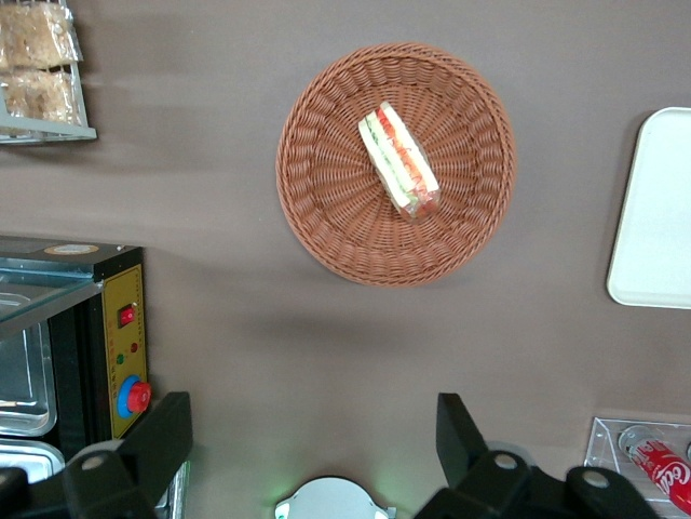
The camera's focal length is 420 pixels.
real distance the sandwich at (398,160) to the spot at pixel (415,489): 53.2 centimetres
the spot at pixel (664,290) rearward offset from the sandwich at (398,160): 11.6 centimetres
the spot at pixel (664,243) depth from viewpoint: 57.3 centimetres
